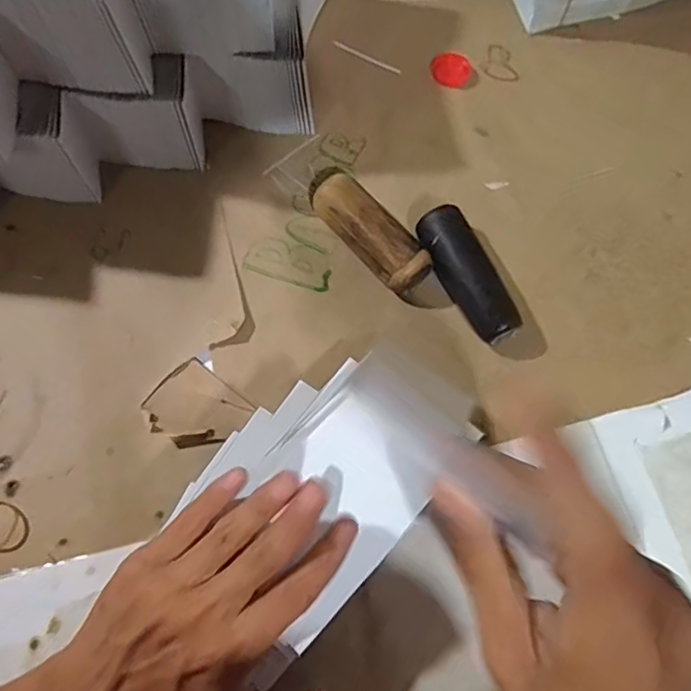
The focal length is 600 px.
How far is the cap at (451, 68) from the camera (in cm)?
51.7
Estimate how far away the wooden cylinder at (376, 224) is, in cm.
44.5
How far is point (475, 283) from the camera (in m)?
0.420
